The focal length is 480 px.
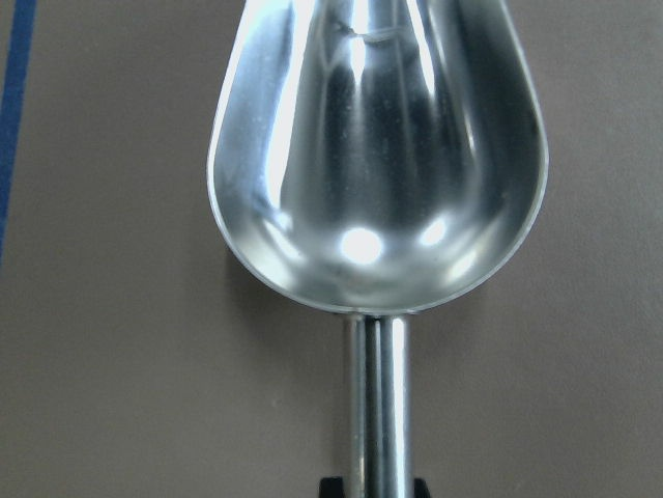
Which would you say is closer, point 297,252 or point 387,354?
point 387,354

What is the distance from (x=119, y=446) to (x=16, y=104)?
0.144 m

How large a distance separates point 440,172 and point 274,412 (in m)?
0.107

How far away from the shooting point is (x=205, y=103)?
7.45 inches

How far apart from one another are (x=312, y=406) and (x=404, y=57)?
0.132 m

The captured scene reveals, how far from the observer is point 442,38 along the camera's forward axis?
17.2 centimetres

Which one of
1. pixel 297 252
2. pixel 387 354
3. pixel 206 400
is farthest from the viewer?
pixel 206 400

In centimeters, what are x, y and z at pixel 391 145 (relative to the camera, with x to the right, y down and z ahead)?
(2.1, -3.6, 17.0)

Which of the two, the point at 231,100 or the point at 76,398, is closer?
the point at 231,100

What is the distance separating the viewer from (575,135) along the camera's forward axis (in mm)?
177

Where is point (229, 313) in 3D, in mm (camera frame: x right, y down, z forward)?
(-39, 25, 183)

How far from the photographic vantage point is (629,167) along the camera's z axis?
17.4 cm

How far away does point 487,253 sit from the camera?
15.5 centimetres

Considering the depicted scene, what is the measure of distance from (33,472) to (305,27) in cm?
19.8

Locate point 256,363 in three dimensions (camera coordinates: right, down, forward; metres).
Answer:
(-0.029, 0.044, 0.181)

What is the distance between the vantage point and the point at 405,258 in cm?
16.1

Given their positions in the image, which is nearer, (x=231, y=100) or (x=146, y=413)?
(x=231, y=100)

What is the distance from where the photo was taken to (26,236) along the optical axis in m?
0.192

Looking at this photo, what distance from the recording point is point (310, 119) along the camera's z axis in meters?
0.170

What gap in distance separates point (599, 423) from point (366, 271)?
100mm

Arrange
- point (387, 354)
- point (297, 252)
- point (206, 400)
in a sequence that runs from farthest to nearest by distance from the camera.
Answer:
point (206, 400) > point (297, 252) > point (387, 354)

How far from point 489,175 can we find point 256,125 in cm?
8.1

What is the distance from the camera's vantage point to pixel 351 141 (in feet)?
0.558
